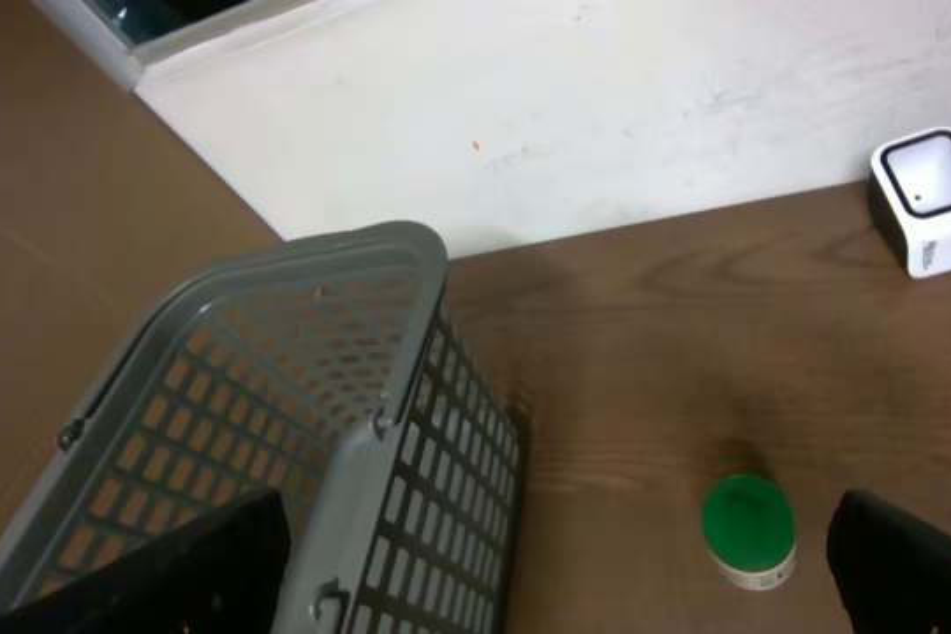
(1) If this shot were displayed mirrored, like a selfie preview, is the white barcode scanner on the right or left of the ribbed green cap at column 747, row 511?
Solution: left
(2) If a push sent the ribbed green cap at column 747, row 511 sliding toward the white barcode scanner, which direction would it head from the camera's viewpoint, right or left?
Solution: right
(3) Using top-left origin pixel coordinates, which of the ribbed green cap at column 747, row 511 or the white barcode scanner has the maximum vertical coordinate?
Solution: the ribbed green cap
